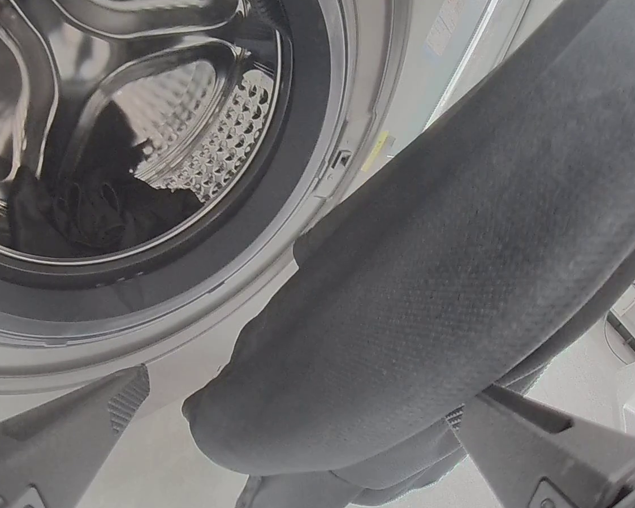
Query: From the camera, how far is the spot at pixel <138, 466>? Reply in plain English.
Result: The distance from the camera to the spot at pixel <138, 466> is 0.356 meters.
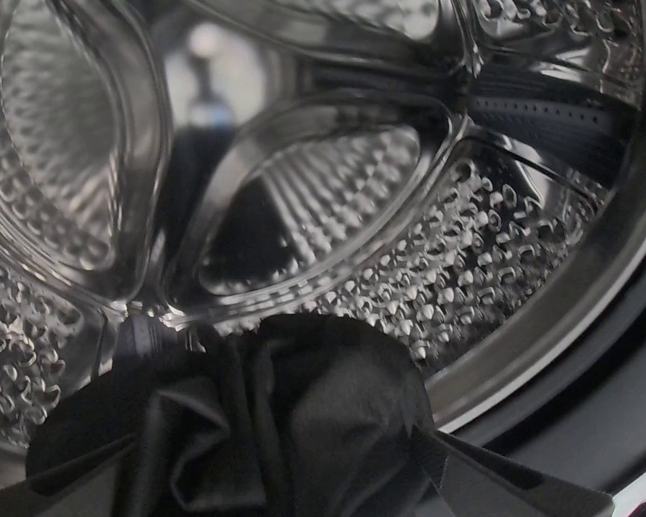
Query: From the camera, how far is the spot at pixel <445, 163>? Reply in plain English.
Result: The distance from the camera to the spot at pixel <445, 163> is 0.292 meters.
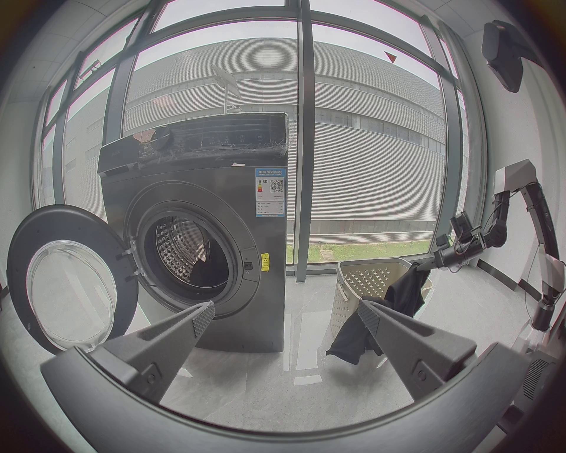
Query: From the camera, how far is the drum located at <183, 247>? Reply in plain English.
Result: The distance from the camera to the drum located at <183, 247> is 0.581 meters.
